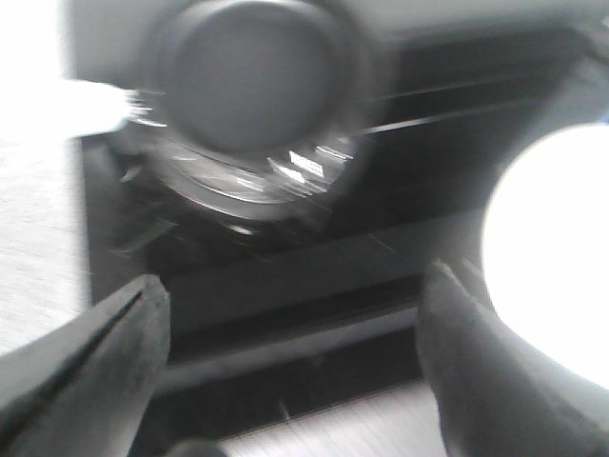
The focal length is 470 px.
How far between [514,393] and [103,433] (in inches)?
2.72

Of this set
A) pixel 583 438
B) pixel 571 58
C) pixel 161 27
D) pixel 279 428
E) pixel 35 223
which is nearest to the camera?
pixel 583 438

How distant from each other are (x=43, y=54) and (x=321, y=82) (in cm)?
25.9

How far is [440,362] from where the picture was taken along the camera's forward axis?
103 millimetres

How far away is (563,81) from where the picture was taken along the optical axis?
1.424 feet

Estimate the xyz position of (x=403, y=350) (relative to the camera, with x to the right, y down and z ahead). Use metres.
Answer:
(0.070, 0.101, 0.331)

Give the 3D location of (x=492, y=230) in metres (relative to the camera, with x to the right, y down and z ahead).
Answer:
(0.140, 0.018, 0.352)

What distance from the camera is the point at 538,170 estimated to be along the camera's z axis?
13.53 inches

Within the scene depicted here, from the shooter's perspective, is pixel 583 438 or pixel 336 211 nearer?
pixel 583 438

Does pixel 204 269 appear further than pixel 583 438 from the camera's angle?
Yes

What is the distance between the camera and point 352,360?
1.069 feet

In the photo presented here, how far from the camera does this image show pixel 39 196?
0.36 m

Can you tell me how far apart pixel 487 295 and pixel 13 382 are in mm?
335

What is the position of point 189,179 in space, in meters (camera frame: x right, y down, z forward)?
(-0.089, -0.022, 0.361)

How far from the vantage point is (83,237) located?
35.0 cm

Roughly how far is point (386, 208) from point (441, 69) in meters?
0.15

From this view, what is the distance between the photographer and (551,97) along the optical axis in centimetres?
42.5

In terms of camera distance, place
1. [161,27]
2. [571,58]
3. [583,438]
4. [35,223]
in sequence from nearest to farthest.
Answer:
[583,438], [161,27], [35,223], [571,58]

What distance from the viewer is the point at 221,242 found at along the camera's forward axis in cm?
35.5

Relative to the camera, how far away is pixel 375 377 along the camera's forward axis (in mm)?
322

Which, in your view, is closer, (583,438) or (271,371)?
(583,438)

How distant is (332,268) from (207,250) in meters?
0.10

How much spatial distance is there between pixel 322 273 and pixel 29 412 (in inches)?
11.55
